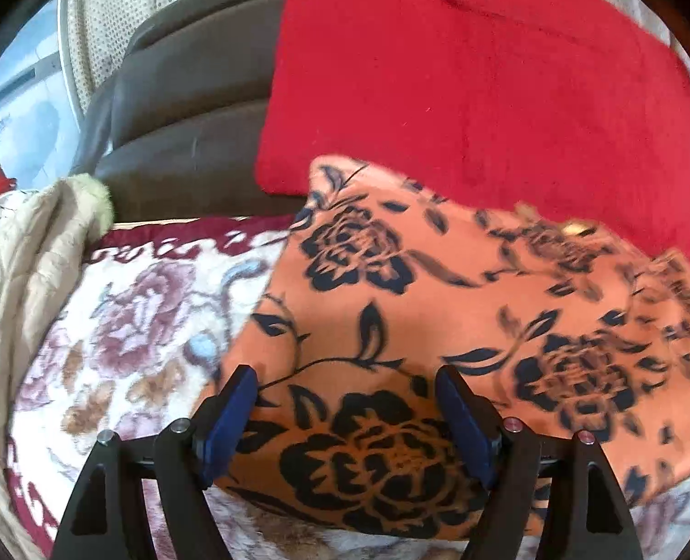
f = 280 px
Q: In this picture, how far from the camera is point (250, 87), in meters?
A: 0.320 m.
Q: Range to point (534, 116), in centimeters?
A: About 24.6 cm from the camera.
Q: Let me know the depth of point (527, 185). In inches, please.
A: Estimated at 10.5 in.
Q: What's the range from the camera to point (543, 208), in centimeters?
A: 26.7 cm or so.
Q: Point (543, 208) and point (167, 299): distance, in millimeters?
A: About 411 mm apart.
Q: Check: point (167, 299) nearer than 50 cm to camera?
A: Yes.
